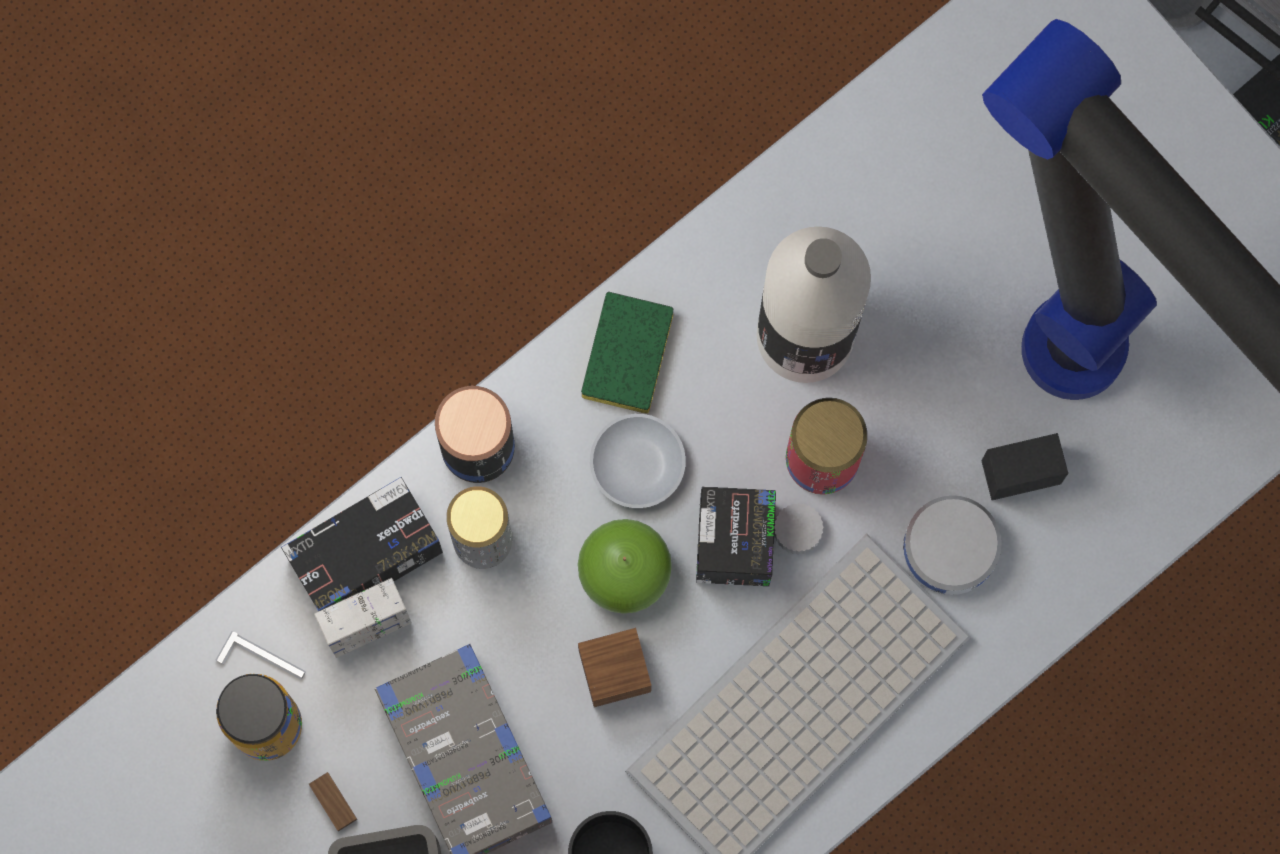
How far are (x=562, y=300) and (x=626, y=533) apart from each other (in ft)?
3.48

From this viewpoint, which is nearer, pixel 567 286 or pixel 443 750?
pixel 443 750

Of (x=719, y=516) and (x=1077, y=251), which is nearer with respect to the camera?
(x=1077, y=251)

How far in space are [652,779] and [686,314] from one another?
0.42m

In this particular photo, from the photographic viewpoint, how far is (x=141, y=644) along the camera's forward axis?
13.861 feet

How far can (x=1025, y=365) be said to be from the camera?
3.36m

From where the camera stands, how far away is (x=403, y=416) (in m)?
4.27

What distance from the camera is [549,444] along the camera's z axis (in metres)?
3.36

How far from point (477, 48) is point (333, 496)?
55.1cm

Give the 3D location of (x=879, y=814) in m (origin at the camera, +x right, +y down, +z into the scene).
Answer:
(0.268, 0.433, 4.193)

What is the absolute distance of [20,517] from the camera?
4251 millimetres

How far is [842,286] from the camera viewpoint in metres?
3.11

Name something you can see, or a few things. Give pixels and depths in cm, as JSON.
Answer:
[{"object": "can", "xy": [475, 434], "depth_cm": 323.3}]

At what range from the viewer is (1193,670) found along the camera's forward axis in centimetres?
422.5

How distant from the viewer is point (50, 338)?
168.85 inches

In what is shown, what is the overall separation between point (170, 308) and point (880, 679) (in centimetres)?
129.4

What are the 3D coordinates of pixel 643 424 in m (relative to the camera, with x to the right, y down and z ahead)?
(0.003, -0.002, 3.347)
